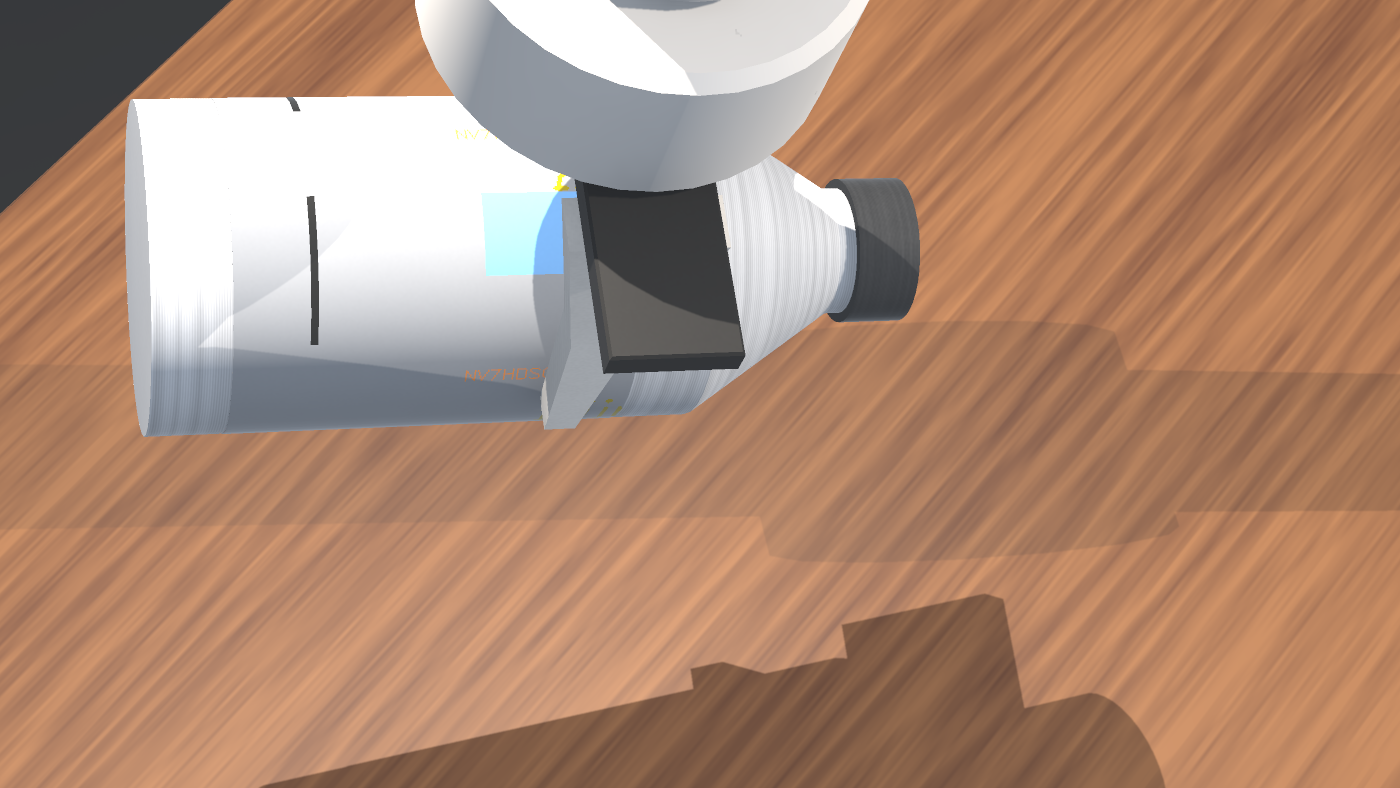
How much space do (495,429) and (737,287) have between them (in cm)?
25.8

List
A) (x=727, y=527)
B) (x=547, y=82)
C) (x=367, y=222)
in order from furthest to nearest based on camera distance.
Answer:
(x=727, y=527), (x=367, y=222), (x=547, y=82)

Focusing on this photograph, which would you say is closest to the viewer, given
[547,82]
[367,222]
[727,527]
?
[547,82]

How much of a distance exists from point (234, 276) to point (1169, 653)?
33.1 centimetres

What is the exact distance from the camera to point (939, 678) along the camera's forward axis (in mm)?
726

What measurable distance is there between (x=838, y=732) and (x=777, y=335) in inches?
8.18

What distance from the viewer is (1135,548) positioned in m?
0.743

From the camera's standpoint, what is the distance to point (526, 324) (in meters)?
0.510

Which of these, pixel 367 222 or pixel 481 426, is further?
pixel 481 426

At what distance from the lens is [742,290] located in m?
0.523

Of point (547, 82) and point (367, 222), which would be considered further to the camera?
point (367, 222)

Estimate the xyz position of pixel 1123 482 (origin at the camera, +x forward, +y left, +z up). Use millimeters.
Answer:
(753, -120, -25)

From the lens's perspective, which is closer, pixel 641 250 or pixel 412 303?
pixel 641 250

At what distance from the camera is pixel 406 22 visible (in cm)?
84.1

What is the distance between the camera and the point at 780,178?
53.8 cm

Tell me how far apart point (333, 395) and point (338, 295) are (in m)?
0.022

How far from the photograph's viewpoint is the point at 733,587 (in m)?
0.741

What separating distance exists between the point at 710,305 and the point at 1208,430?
0.352 m

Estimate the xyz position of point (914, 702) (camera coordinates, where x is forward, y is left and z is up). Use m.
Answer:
(0.723, -0.058, -0.084)

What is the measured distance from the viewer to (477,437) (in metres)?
0.767

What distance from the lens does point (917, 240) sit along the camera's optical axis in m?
0.547

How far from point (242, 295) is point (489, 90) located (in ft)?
0.278

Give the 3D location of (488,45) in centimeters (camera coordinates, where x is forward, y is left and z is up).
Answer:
(42.4, 3.4, 5.5)
